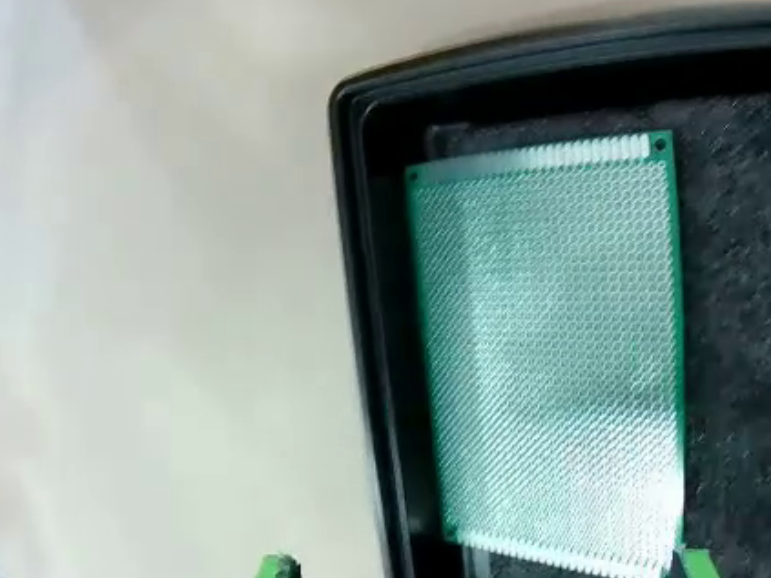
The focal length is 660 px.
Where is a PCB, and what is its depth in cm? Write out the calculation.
Position in the image: (553, 358)
Opposite edges: (537, 146), (575, 571)
Apparent size = √((575 − 537)² + (571 − 146)²) = 427 px
True size ≈ 12.1 cm
Depth = focal length × true size / apparent size = 660 × 12.1 / 427 = 18.7 cm
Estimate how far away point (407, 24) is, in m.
0.18
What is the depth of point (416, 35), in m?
0.18
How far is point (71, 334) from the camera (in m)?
0.34
